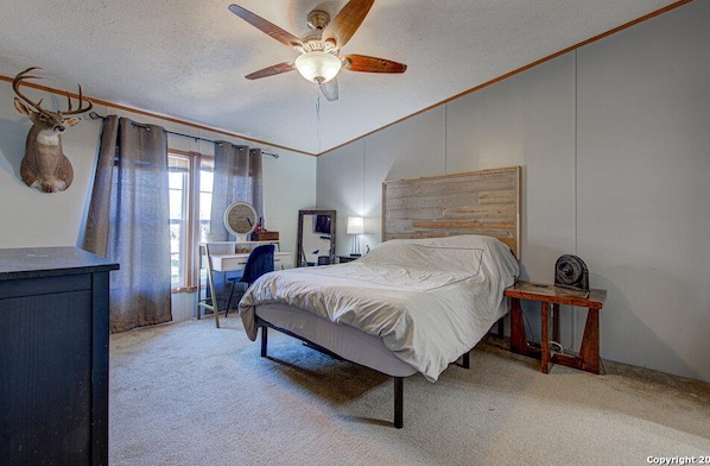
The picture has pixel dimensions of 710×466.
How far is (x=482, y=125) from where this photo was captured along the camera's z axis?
11.6 ft

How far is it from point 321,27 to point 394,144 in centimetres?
230

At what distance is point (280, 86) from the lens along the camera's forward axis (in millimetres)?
3167

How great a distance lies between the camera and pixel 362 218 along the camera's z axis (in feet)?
15.4

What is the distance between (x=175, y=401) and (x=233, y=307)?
2.34 metres

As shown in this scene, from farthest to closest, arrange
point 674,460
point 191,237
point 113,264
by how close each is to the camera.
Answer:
point 191,237 → point 674,460 → point 113,264

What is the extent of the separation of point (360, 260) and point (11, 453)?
9.91 feet

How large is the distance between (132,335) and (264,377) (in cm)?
181

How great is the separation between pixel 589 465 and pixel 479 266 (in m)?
1.56

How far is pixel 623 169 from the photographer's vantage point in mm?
2739

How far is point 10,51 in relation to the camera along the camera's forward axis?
7.75 feet

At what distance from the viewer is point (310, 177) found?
546 centimetres

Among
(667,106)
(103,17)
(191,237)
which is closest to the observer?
(103,17)

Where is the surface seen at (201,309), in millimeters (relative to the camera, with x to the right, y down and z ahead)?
(-1978, 980, 3987)

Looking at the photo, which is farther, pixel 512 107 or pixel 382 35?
pixel 512 107

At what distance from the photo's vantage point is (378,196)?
459cm

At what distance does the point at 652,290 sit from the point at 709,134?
1236 mm

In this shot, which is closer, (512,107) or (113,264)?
(113,264)

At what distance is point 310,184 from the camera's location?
5461mm

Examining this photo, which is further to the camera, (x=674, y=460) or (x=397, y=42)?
(x=397, y=42)

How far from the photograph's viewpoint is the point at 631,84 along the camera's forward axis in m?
2.72

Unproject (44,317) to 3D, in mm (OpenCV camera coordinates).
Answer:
(-852, 232, 839)

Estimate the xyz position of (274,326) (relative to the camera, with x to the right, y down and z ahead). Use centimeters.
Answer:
(-65, 76, 255)
